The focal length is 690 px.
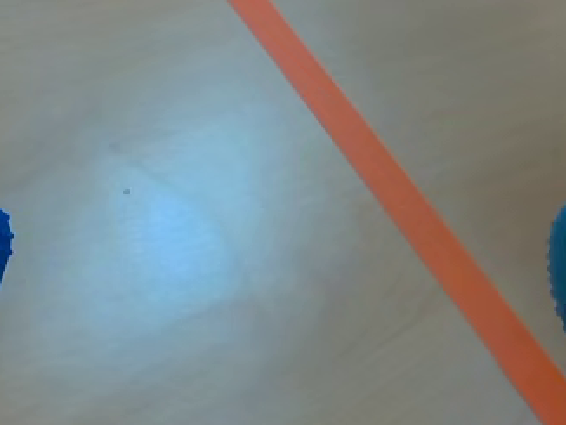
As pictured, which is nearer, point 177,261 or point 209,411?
point 209,411

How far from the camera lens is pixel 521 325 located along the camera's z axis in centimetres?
26.0

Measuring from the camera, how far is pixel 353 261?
256mm

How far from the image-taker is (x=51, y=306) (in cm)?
21.9

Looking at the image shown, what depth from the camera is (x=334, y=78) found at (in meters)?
0.30

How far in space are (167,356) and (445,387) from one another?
0.313 feet

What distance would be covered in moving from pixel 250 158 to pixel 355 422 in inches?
4.15

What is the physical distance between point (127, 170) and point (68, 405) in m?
0.09

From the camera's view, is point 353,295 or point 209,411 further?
point 353,295

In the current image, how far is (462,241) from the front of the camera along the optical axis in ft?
0.90

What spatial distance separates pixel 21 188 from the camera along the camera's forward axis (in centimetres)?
23.7

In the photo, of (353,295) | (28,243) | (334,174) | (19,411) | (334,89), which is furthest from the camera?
(334,89)

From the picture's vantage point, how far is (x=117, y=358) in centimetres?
21.6

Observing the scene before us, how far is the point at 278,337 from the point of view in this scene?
0.23m

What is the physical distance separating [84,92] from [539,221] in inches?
7.52

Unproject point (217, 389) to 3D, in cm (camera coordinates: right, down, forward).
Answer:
(-2.1, 5.7, 22.0)

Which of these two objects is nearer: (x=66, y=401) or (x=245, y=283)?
(x=66, y=401)

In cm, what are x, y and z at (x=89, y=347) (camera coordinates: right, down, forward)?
(-6.2, 4.3, 21.6)

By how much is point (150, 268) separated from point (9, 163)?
65mm

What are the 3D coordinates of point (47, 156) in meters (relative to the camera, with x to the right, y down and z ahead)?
(-0.087, -0.021, 0.247)

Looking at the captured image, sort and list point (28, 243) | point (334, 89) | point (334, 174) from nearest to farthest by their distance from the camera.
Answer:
point (28, 243) < point (334, 174) < point (334, 89)

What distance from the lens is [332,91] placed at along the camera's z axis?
0.974 feet

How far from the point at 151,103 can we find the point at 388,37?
12.0 cm
